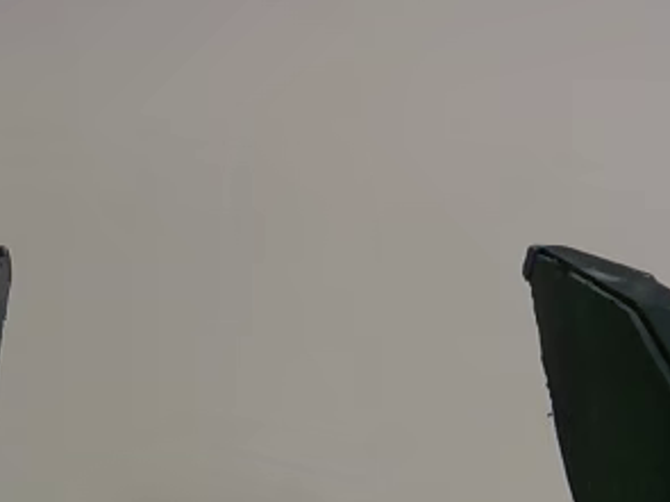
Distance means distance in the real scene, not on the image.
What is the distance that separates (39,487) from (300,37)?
0.264 meters

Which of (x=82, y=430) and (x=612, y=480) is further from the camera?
(x=82, y=430)

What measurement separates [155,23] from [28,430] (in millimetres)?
260

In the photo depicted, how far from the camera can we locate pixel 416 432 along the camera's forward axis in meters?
0.222

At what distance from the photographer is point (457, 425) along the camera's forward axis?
22.5 cm

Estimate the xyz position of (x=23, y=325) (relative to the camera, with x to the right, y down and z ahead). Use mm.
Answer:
(-88, 21, 245)

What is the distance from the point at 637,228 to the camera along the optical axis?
0.295m

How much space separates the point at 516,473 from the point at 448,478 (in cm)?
1.6

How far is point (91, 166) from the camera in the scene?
31.6 centimetres

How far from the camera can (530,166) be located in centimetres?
32.2

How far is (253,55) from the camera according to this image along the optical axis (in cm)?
39.4

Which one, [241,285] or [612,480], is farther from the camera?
[241,285]

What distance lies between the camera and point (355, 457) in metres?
0.215

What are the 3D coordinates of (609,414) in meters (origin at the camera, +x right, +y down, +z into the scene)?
(0.030, 0.018, 0.108)

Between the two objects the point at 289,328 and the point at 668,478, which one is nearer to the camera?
the point at 668,478

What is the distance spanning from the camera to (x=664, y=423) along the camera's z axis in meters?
0.096

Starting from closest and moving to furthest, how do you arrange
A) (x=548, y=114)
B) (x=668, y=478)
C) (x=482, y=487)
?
1. (x=668, y=478)
2. (x=482, y=487)
3. (x=548, y=114)

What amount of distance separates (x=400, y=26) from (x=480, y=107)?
0.284 ft

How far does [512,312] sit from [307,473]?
0.266 ft

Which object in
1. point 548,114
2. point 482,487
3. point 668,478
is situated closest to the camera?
point 668,478

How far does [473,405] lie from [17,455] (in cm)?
11.2

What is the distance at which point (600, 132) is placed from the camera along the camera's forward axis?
342 mm

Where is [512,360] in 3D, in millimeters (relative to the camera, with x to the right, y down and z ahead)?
(45, 28, 244)
